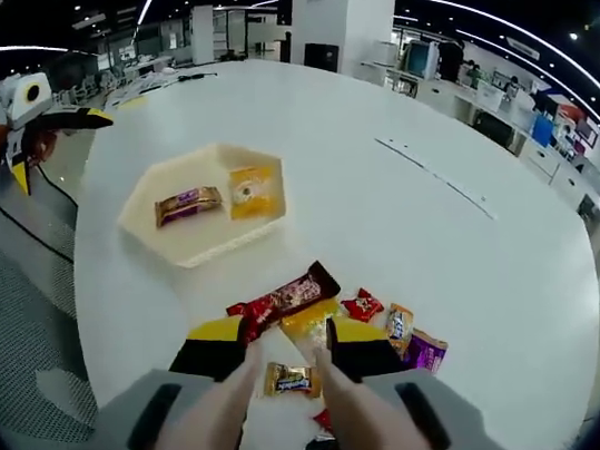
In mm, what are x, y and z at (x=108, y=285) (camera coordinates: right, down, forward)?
(-206, 69, 186)

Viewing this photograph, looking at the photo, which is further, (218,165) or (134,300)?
(218,165)

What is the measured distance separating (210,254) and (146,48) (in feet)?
23.19

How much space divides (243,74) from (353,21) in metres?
2.13

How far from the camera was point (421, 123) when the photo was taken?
0.60 metres

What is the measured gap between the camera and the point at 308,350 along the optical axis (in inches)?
6.49

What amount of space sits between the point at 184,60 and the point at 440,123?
6460mm

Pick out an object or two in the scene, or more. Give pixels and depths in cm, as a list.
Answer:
- cream hexagonal tray (155,238): 23.4 cm
- brown bar (188,205): 25.0 cm
- small gold-wrapped candy (293,380): 14.8 cm
- yellow packet (253,192): 26.9 cm

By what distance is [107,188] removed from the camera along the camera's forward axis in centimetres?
29.7

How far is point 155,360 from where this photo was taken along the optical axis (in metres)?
0.15

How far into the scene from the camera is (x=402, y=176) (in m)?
0.36

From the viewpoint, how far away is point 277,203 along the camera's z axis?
26.3 centimetres

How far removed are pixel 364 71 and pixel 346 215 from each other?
311.5cm

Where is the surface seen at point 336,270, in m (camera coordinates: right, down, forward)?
(0.037, 0.045, 0.230)

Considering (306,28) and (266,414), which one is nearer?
(266,414)

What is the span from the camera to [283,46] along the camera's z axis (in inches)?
112.21

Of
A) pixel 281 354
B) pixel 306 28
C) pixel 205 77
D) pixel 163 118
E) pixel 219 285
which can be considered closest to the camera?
pixel 281 354

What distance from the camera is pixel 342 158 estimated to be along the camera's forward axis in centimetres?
38.6
